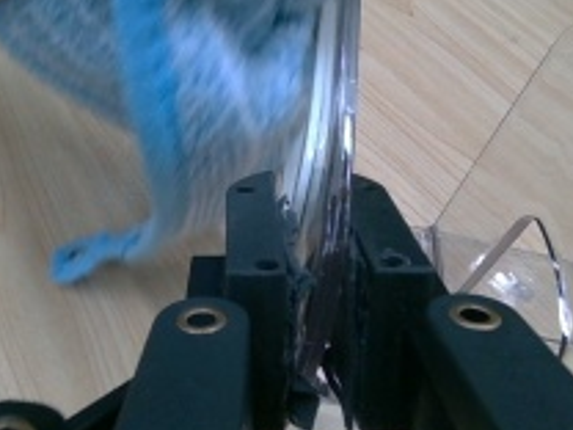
Q: Need the closer of the surface at x=45, y=122 and the surface at x=340, y=243 to the camera. Tell me briefly.
A: The surface at x=340, y=243, by the look of it.
Q: please estimate depth for the surface at x=23, y=257
Answer in metres. Tell me briefly.
A: About 0.225 meters.
Q: What's the distance from my viewpoint to the surface at x=45, y=164, in metres? Tell me briefly.
A: The depth is 0.256 meters.
Q: what depth is the surface at x=538, y=227 at
Answer in metres. Tell me briefly.
A: About 0.300 meters.
